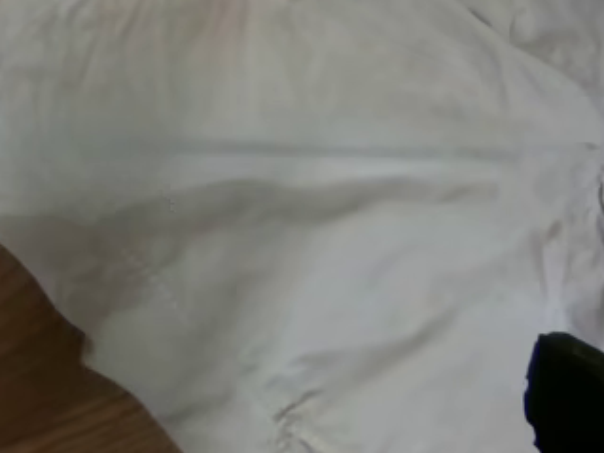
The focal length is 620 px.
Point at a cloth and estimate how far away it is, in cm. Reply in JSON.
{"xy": [305, 192], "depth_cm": 36.6}
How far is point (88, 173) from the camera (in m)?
0.355
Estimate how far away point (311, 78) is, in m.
0.368
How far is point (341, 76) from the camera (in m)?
0.370
